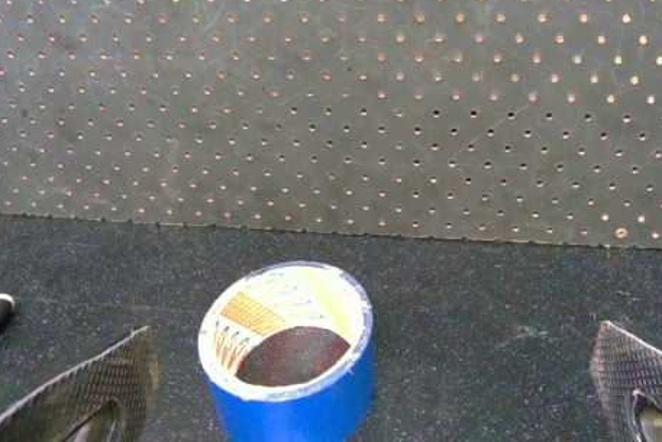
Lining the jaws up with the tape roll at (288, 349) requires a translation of 6 cm left and 15 cm down.
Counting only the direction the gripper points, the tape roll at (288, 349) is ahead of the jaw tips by 13 cm.
